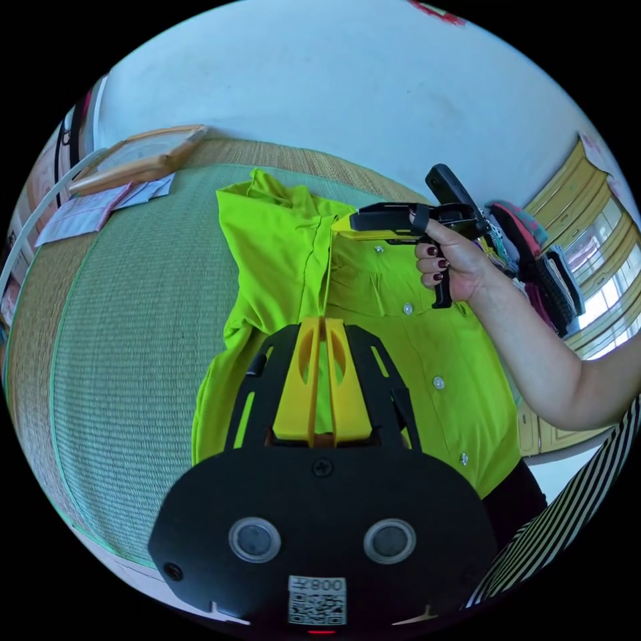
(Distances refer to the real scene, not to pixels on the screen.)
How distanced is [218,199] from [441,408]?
0.545m

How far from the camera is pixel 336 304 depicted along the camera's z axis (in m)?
0.269

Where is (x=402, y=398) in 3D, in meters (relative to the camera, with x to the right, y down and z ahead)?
(0.034, 0.031, 0.072)

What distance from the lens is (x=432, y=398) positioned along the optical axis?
0.262 meters

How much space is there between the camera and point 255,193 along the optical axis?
0.987ft

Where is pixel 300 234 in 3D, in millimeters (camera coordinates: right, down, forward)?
(-35, -139, 266)

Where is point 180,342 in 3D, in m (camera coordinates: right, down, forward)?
(-0.166, 0.019, 0.183)

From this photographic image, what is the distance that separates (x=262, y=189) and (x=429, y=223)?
0.310m

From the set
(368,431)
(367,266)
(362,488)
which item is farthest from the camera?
(367,266)

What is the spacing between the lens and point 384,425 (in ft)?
0.205

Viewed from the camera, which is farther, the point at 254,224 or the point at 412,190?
the point at 412,190

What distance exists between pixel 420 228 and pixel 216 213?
0.337 metres

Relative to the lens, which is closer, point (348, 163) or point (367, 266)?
point (367, 266)

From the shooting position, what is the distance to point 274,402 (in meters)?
0.070

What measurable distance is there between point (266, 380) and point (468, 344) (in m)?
0.462

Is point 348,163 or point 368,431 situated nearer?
point 368,431

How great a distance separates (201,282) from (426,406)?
375 millimetres

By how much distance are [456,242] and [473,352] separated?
1.095ft

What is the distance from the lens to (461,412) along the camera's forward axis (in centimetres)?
27.3

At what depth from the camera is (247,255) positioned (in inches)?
9.27

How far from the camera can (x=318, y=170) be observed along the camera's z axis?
0.492 m

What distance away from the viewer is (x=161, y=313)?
184mm

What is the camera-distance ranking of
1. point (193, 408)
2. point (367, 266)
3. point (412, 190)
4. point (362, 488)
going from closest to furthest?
point (362, 488) → point (193, 408) → point (367, 266) → point (412, 190)
